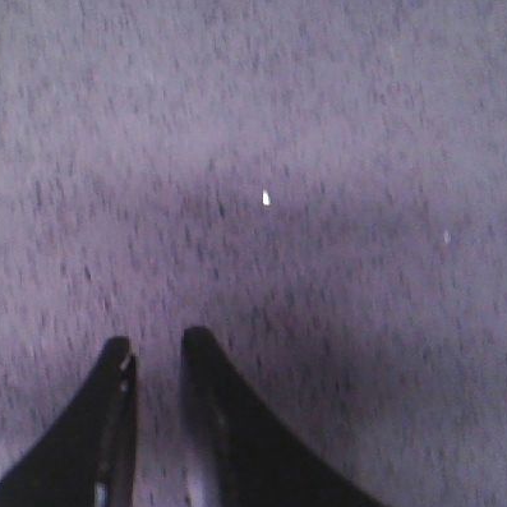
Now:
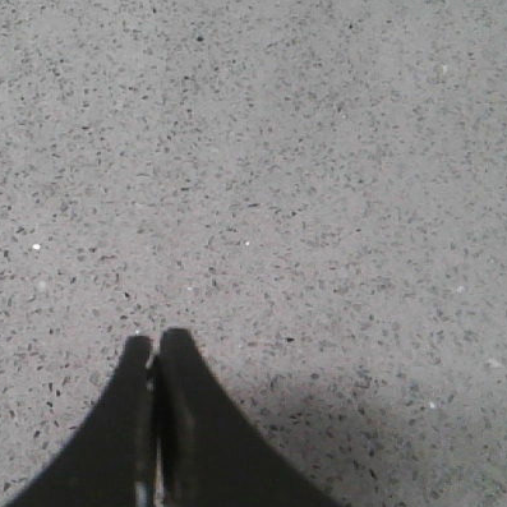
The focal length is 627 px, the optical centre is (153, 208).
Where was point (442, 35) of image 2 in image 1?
out of view
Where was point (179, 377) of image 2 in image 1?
on the gripper
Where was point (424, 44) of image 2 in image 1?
out of view
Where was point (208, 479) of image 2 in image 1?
on the gripper
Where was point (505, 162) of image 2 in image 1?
out of view
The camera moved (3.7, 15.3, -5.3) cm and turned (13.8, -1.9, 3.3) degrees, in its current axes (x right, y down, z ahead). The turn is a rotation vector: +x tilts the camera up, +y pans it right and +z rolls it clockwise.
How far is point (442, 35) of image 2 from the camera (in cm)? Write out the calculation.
In image 1: out of view, so can't triangulate
Depth by eye ≈ 30.1 cm
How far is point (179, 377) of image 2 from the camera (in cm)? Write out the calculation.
In image 1: it moves with the camera, so can't triangulate
Depth by eye ≈ 9.4 cm
